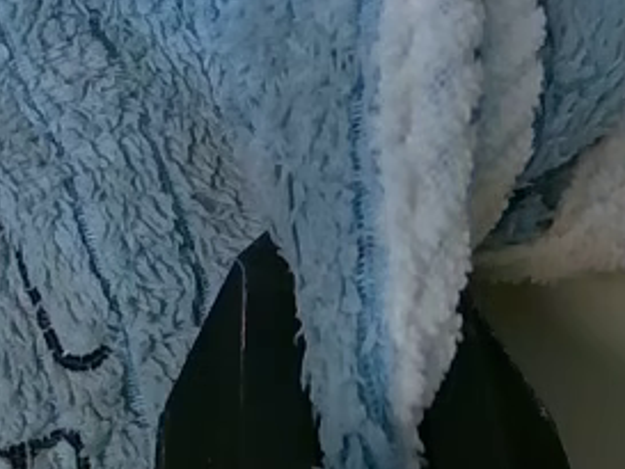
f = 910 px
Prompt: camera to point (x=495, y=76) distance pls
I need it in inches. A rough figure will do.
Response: 4

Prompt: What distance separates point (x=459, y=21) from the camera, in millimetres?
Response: 98

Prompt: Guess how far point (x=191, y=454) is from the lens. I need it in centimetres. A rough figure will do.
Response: 9

